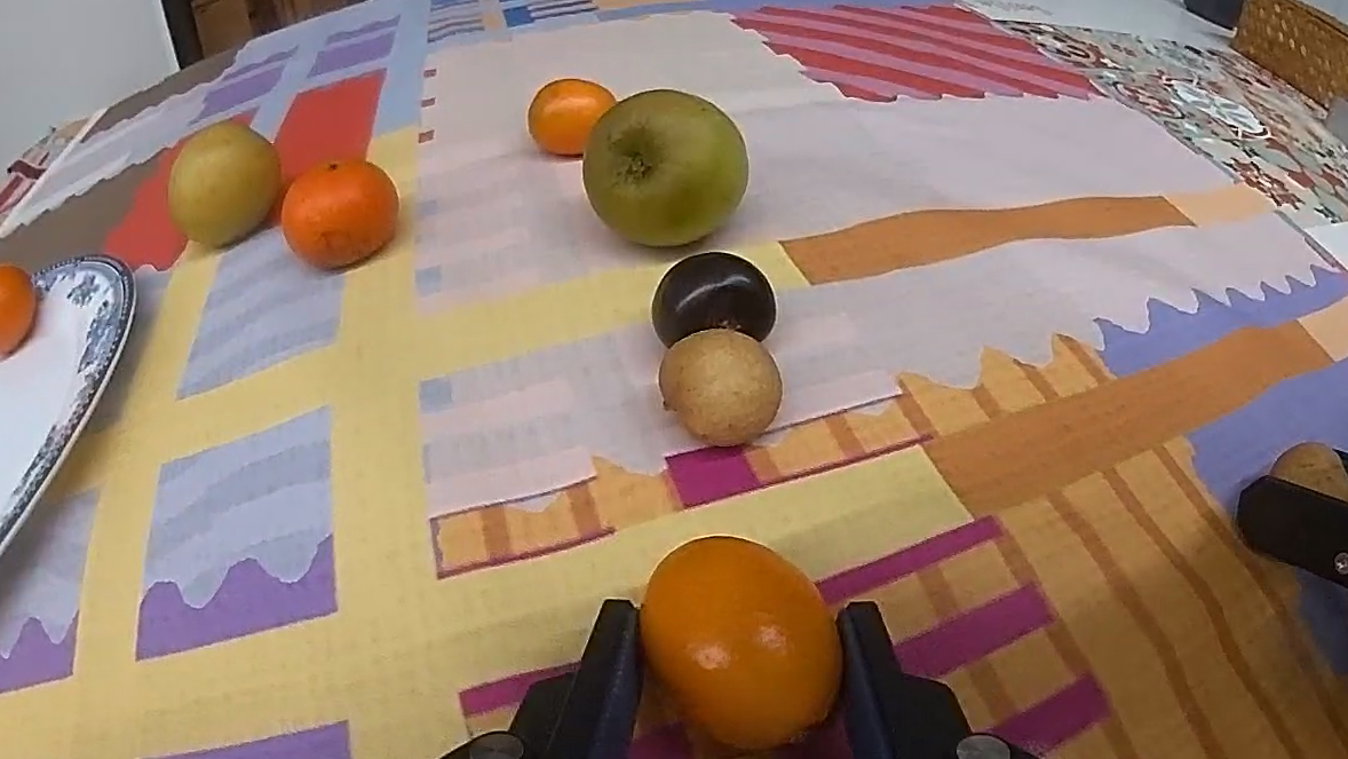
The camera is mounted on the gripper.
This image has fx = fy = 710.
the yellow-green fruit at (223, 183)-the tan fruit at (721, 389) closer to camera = tan fruit
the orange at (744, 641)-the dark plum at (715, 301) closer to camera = orange
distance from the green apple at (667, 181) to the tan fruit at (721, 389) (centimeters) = 7
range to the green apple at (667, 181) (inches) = 7
